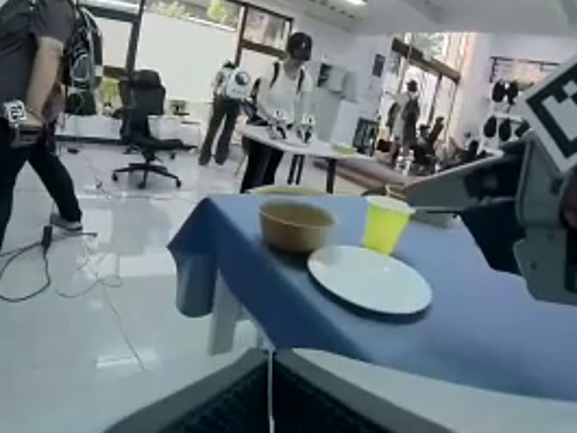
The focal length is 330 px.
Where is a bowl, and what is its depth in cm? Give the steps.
Location: (295, 227)
Edge pixels: (262, 227), (332, 227)
Span in pixels = 332 − 262 = 70 px
Real span ≈ 9.2 cm
Distance from the camera = focal length × real span ÷ span in pixels = 330 × 9.2 ÷ 70 = 43.4 cm
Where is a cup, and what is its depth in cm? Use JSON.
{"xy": [386, 216], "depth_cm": 47.1}
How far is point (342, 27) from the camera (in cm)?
568.3
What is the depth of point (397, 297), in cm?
35.6
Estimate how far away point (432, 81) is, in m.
5.334
